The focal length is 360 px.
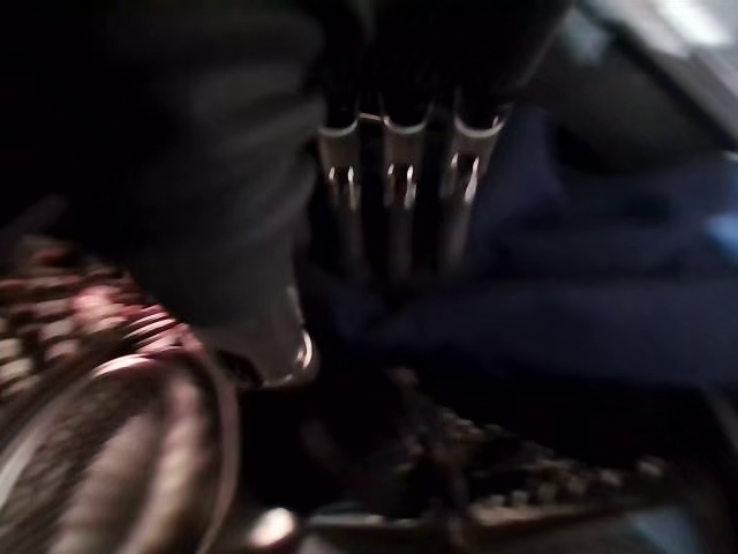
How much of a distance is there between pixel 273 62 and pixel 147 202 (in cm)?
2.9

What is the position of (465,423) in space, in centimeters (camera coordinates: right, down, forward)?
(4.4, 5.0, 14.2)

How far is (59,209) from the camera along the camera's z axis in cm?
9.4

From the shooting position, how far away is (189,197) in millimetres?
59

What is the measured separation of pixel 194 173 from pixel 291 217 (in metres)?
0.021

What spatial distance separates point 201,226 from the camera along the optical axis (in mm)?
62

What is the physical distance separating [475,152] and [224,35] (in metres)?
0.071

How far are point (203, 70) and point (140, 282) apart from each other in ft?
0.140

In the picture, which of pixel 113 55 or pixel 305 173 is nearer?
pixel 113 55

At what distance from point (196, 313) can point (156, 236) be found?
2.1 cm

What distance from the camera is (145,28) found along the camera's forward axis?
4.1 centimetres

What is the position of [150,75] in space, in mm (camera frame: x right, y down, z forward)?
(-25, -27, 45)

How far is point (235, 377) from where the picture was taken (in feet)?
0.348

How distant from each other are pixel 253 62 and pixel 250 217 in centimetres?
2.3

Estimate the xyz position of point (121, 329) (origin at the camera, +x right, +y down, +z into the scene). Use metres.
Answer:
(-0.097, 0.015, 0.154)

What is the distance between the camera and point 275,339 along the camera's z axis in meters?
0.094

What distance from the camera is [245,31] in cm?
4.5

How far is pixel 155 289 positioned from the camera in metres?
0.072

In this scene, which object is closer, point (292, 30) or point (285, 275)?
point (292, 30)

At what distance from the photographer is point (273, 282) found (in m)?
0.080

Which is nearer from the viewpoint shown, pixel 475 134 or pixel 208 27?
pixel 208 27
